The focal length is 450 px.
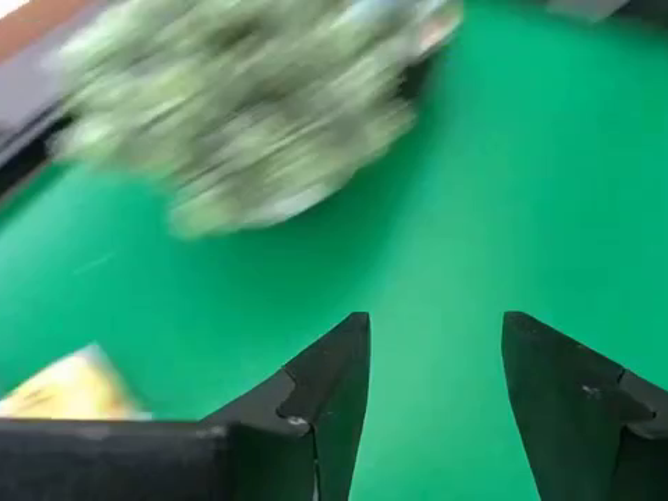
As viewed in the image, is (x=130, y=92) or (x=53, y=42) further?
(x=53, y=42)

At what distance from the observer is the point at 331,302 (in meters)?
0.258

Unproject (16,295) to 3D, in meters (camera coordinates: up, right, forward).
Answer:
(-0.026, -0.181, 0.274)

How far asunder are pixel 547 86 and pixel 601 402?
358 mm

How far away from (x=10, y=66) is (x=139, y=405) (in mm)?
323

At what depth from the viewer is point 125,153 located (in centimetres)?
19.7

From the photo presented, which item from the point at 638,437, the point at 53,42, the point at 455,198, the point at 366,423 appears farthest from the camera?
the point at 53,42

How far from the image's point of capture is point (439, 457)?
8.17 inches

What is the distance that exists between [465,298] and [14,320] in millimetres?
252

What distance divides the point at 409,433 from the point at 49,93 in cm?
36.5

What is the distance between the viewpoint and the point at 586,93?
0.344 m

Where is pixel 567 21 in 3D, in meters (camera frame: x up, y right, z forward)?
(0.213, 0.216, 0.397)

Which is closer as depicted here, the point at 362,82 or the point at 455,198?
the point at 362,82

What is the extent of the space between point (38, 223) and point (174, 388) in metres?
0.153

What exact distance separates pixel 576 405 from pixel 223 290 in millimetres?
226

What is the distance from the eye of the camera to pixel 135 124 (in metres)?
0.191

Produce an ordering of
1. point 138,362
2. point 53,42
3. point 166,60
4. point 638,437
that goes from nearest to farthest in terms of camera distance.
point 638,437 → point 166,60 → point 138,362 → point 53,42

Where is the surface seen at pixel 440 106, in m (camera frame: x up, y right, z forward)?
(0.112, 0.083, 0.345)

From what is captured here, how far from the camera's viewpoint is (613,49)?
0.374 m

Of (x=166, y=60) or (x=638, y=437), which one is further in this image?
(x=166, y=60)

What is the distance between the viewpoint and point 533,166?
306 millimetres

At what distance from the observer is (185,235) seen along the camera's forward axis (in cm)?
29.1

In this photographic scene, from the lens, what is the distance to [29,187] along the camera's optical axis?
0.321m
